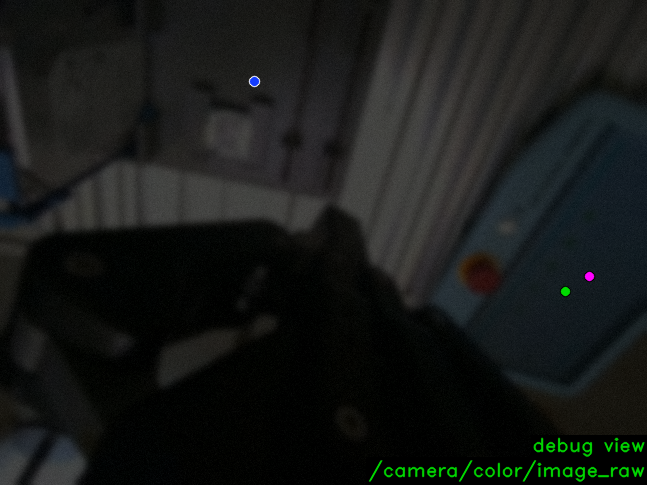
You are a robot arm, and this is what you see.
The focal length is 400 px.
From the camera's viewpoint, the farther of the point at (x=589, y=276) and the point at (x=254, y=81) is the point at (x=589, y=276).
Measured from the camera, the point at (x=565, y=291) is 39.1 centimeters away.
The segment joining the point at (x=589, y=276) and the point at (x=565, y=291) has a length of 2.6 centimeters.
